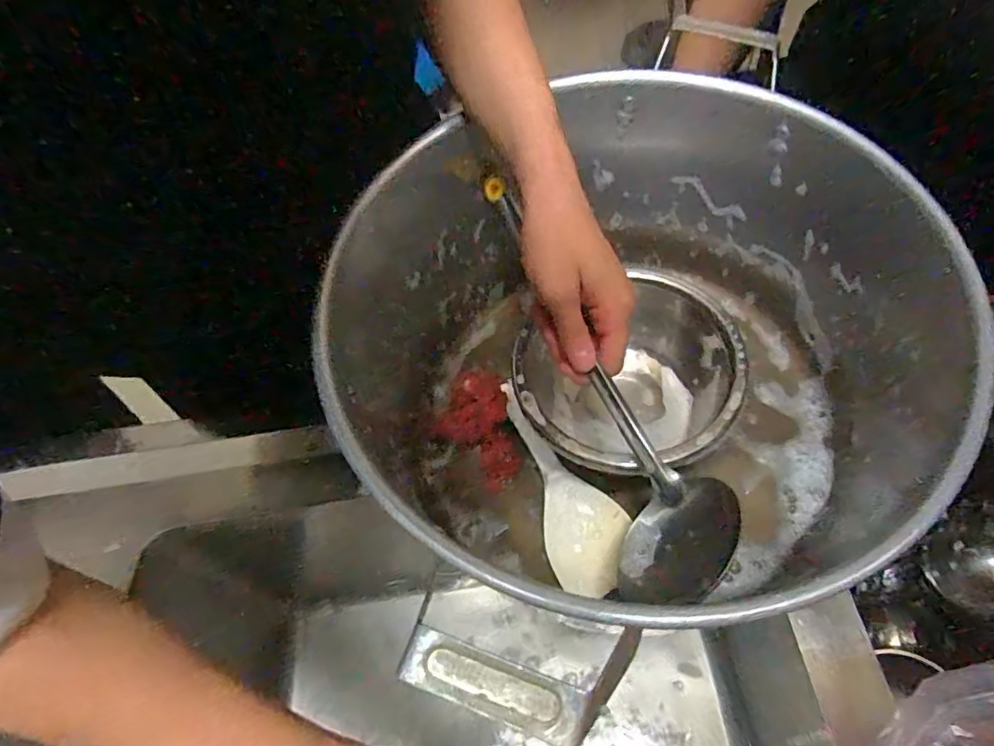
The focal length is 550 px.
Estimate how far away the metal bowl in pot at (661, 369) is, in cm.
45.1
